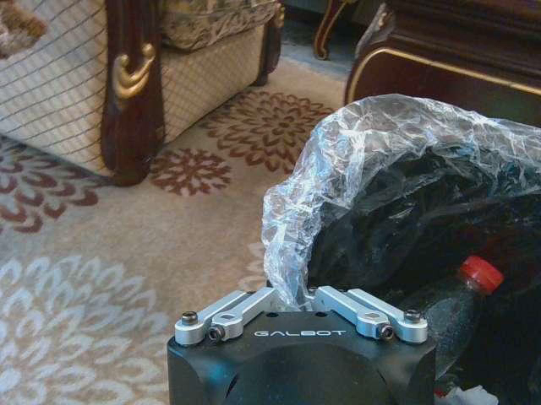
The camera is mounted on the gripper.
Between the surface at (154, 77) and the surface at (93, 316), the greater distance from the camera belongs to the surface at (154, 77).
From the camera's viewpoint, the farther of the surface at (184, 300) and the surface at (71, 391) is the surface at (184, 300).
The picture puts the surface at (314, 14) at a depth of 92.2 inches.
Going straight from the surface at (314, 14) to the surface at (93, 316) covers 95.9 inches.
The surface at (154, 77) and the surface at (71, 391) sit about 23.7 inches from each other.
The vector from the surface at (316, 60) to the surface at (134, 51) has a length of 56.4 inches.
